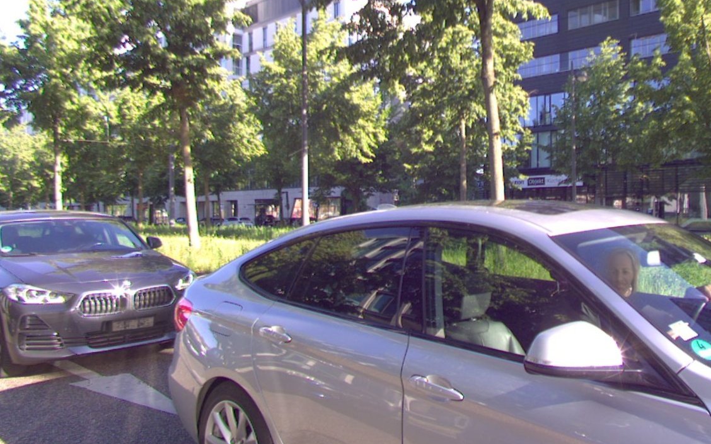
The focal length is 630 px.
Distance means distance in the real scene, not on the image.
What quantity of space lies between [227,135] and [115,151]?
15.2 metres

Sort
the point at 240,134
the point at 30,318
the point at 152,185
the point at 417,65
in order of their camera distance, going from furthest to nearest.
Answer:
1. the point at 152,185
2. the point at 240,134
3. the point at 417,65
4. the point at 30,318

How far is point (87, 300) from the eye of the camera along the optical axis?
6099 millimetres

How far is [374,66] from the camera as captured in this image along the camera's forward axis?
11.7 metres

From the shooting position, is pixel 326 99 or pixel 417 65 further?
pixel 326 99

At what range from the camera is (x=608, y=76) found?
106ft

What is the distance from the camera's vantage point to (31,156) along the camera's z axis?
60510mm

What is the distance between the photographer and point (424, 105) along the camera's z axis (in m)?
25.0

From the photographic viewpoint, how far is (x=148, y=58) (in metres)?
16.0

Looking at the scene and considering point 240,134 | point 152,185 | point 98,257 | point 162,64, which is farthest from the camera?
point 152,185

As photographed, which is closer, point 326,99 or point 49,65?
point 49,65

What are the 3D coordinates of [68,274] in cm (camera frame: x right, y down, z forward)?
(-253, 45, 608)

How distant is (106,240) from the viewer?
8453mm

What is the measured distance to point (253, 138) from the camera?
40.5 m

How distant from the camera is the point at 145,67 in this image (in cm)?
1696

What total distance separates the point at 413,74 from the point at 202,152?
28641 millimetres

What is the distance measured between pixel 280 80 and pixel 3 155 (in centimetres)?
4858

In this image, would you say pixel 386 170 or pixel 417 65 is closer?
pixel 417 65

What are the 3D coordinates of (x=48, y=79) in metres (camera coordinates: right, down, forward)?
(-11.80, -5.43, 26.33)

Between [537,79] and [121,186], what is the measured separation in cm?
4881

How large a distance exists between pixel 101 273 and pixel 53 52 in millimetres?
19577

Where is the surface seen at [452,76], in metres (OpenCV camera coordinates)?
(4.09, -5.97, 26.12)

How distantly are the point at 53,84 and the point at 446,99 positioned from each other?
13.5 metres
